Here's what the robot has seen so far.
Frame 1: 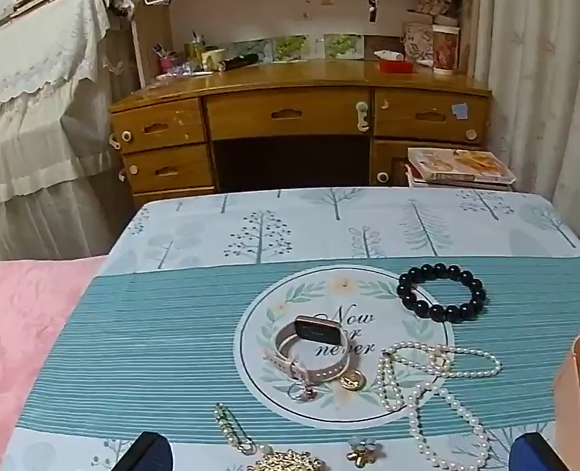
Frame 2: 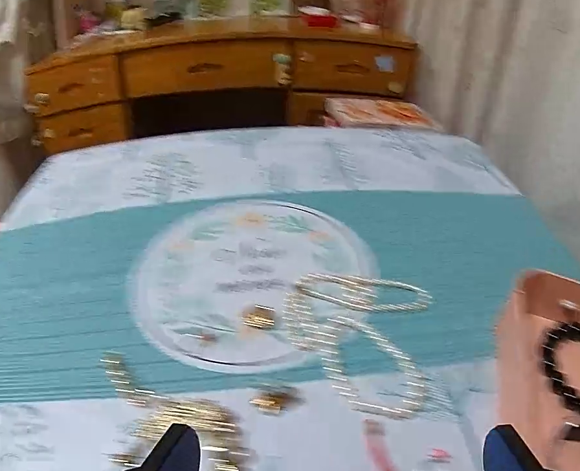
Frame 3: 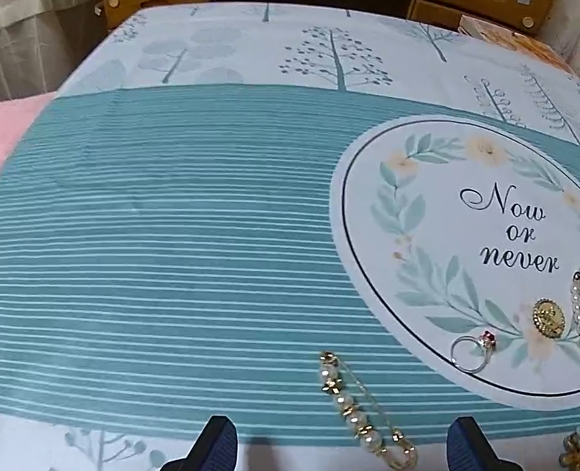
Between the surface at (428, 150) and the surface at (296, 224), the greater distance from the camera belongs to the surface at (428, 150).
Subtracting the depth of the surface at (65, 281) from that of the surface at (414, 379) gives -2.4 cm.
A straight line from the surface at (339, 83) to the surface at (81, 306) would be 22.1 cm long.
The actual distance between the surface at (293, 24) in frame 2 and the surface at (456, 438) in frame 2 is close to 125.1 cm.
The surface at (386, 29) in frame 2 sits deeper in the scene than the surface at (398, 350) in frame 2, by 92.2 cm.
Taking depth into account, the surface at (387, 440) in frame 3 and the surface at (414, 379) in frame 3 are 2.8 cm apart.
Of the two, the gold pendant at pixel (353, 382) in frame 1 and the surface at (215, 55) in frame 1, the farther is the surface at (215, 55) in frame 1.
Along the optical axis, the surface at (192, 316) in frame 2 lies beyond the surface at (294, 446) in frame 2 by 8.1 cm.
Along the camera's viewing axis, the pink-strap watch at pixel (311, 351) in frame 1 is 34.3 cm out.
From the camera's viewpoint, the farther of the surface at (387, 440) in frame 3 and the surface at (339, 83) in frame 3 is the surface at (339, 83) in frame 3.
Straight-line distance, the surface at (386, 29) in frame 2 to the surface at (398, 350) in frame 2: 123.2 cm.
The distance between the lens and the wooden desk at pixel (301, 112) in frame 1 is 114.3 cm.
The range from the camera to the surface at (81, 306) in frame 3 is 15.9 cm.
